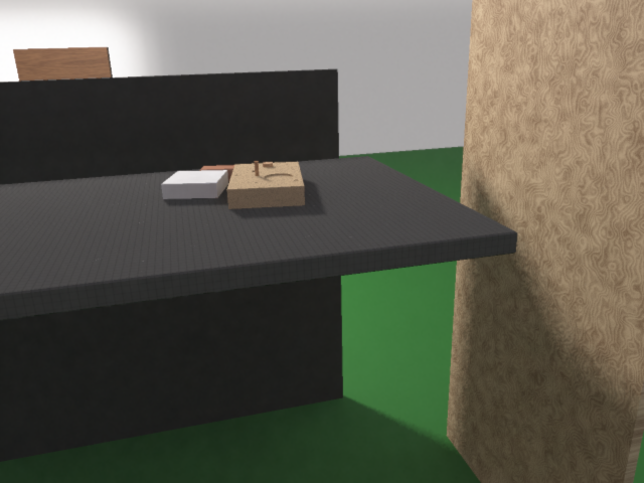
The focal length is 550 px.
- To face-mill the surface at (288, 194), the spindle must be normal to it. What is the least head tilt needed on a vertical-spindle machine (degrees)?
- 90°
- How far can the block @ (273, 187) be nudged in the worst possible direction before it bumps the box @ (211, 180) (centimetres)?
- 1.2 centimeters
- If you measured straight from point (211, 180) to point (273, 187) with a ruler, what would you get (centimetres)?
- 13.4 centimeters
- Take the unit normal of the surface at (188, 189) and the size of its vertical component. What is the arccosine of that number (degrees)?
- 90°
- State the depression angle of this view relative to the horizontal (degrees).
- 19°
